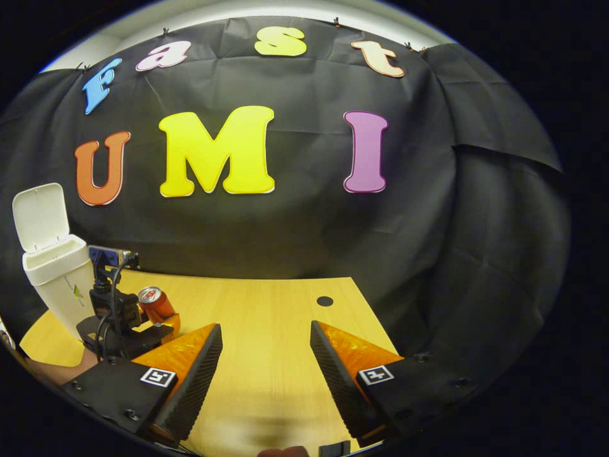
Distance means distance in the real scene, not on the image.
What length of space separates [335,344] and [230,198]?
0.555m

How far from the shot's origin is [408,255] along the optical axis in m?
0.762

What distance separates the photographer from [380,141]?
0.601 m

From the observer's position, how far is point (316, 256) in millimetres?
727

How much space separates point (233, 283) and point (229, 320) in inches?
7.94

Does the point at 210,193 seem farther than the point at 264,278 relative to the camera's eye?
No

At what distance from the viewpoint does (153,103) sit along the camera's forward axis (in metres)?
0.426

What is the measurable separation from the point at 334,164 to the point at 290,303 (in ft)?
1.685

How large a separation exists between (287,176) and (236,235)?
26.6 centimetres

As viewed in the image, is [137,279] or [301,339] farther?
[137,279]

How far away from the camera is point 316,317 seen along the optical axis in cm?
56.4

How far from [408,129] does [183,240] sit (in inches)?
36.42

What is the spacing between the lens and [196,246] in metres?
0.611

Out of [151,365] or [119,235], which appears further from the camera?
[119,235]

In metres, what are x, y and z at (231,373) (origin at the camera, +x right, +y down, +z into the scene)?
(-0.142, 0.368, 0.323)

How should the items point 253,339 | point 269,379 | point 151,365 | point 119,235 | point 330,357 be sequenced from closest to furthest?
point 151,365
point 330,357
point 269,379
point 253,339
point 119,235

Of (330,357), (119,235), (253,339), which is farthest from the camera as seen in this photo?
(119,235)

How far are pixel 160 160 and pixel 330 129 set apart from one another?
0.550 meters

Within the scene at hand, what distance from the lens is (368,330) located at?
51.0 centimetres

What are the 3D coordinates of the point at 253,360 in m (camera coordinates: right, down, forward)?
(-0.104, 0.354, 0.374)

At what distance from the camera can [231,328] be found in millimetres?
471

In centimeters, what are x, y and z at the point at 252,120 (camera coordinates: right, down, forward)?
(-14.1, -37.2, 51.9)

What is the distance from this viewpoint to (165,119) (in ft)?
1.496
